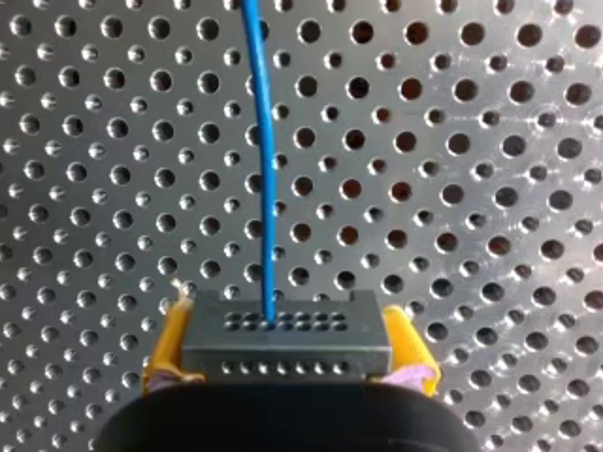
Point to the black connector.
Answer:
(285, 334)

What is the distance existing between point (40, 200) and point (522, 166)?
0.677ft

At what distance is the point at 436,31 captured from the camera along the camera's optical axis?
217 mm

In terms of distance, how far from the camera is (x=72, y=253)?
0.258 m

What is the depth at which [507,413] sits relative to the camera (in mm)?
253

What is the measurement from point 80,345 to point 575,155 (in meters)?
0.233

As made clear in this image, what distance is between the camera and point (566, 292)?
0.236 meters

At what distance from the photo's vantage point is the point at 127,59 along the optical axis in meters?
0.233

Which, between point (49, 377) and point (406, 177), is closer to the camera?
point (406, 177)

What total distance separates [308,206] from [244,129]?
0.137ft

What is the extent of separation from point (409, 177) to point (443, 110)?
0.095 feet

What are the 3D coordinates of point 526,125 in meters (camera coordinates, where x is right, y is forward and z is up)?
(0.086, 0.222, 0.038)

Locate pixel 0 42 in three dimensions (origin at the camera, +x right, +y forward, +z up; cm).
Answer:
(-12.7, 23.7, 7.7)

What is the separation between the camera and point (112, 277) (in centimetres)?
26.0

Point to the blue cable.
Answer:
[268,172]

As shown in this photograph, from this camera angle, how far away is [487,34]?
215mm

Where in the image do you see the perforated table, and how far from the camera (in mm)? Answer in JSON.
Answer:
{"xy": [487, 189], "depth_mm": 230}

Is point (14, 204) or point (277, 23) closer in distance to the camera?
point (277, 23)

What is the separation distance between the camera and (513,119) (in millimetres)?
222

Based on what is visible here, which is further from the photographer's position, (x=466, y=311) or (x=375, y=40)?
(x=466, y=311)
